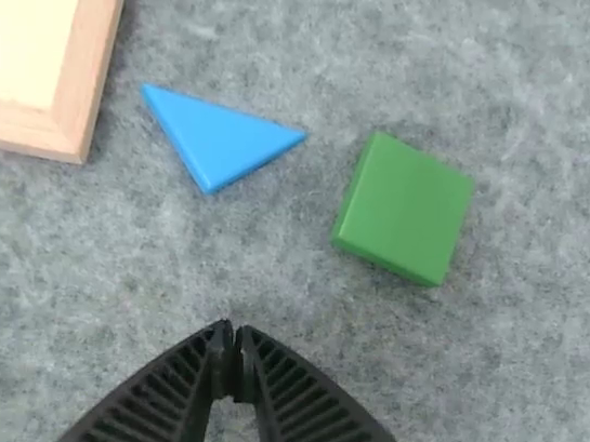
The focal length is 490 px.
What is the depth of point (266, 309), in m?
0.14
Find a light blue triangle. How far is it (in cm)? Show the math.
Location: (219, 142)
Edge pixels: (200, 189), (225, 107)
Apparent size = √((225 - 200)² + (189 - 107)²) = 86 px
Physical size ≈ 2.4 cm
Distance = focal length · physical size / apparent size = 490 · 2.4 / 86 = 13.7 cm
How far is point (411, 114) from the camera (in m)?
0.16
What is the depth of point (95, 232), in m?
0.13
